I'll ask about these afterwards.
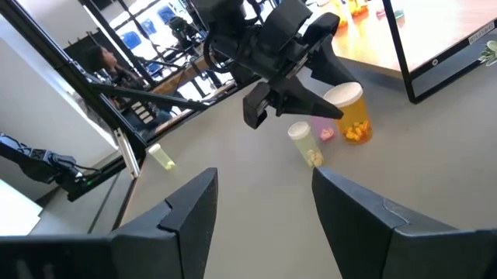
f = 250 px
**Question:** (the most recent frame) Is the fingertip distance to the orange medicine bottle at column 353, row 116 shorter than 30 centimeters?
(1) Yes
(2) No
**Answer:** 1

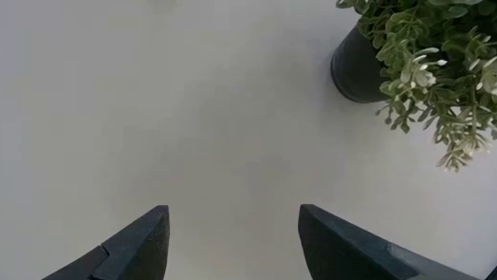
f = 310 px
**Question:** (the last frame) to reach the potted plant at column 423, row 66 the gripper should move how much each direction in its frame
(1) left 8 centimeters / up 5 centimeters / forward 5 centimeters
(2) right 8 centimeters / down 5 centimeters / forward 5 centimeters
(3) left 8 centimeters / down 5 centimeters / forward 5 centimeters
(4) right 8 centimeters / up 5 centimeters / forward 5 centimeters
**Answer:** 4

